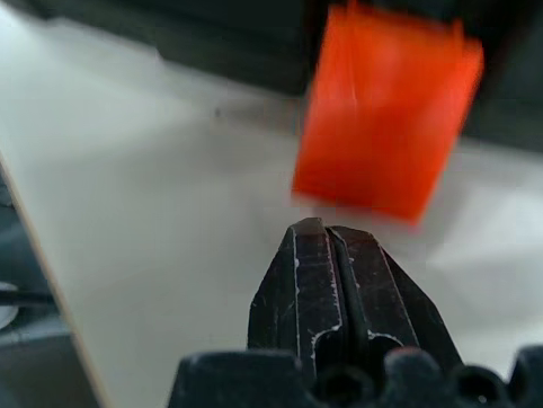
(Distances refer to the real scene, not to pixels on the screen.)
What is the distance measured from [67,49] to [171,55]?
0.036 meters

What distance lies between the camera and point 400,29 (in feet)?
0.261

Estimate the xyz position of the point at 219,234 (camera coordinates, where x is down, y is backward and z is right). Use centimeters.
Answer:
(0.8, -11.5, -1.3)

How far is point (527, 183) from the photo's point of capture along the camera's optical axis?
0.368 feet

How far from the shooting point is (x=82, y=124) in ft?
0.412

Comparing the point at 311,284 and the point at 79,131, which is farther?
the point at 79,131

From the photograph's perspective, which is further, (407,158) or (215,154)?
(215,154)

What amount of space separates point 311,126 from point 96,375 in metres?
0.080

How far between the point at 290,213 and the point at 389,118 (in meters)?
0.038

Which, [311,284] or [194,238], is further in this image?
[194,238]

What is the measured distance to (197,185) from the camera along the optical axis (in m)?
0.119

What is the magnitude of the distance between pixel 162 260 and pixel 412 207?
64 mm

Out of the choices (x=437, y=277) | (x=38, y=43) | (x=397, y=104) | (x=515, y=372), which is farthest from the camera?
(x=38, y=43)

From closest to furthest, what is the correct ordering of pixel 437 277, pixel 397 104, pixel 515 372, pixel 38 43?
pixel 515 372
pixel 397 104
pixel 437 277
pixel 38 43

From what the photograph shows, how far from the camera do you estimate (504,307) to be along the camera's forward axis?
105 millimetres

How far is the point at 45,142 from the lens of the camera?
125mm

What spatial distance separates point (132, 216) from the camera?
12.0cm

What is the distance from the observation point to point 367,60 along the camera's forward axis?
3.24 inches

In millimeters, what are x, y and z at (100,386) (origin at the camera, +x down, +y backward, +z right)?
(45, -110, -42)

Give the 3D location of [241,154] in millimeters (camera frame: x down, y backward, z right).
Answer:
(-13, -120, -8)

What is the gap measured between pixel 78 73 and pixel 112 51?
11mm

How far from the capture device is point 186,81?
0.126m
